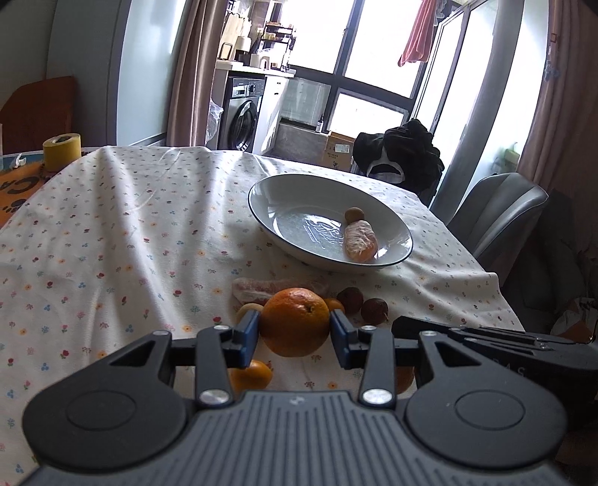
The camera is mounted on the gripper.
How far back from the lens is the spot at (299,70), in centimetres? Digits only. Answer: 242
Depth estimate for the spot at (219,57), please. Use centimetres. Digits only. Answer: 134
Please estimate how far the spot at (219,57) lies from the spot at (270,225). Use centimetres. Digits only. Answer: 159
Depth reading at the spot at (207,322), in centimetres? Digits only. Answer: 21
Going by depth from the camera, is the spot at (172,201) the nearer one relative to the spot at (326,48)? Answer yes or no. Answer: yes
